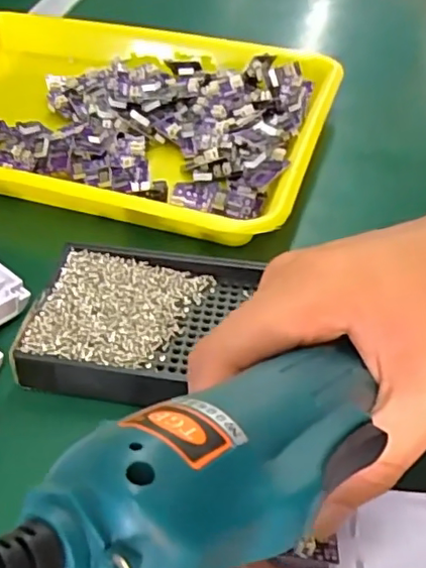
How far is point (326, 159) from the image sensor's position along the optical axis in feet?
1.499

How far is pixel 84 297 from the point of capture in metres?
0.300

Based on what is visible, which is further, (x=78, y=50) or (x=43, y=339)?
(x=78, y=50)

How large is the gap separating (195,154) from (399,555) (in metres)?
0.299

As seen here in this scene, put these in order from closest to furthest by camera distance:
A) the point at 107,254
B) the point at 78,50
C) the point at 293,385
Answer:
1. the point at 293,385
2. the point at 107,254
3. the point at 78,50

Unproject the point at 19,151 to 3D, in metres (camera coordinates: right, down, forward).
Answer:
(-0.133, -0.089, 0.410)

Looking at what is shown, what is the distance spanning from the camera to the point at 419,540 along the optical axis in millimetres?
218

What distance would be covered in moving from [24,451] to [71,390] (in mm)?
37

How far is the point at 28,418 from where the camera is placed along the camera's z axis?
0.883ft

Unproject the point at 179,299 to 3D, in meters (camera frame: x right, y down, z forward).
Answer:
(-0.019, 0.009, 0.314)

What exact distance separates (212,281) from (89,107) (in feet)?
0.713

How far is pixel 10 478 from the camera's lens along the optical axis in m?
0.250

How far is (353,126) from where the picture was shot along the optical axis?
0.490m

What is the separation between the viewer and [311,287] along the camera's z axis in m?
0.184

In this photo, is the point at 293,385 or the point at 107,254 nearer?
the point at 293,385

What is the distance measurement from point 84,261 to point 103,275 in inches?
0.61

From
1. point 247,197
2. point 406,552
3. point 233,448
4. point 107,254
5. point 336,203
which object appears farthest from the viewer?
point 336,203

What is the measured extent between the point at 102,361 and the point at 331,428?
0.146 metres

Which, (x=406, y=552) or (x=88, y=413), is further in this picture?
(x=88, y=413)

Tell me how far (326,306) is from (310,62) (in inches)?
14.83

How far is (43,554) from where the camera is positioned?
9.3cm

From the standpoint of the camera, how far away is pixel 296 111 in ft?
1.555

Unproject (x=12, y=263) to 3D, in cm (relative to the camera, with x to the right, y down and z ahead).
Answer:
(-13.6, -1.3, 39.2)
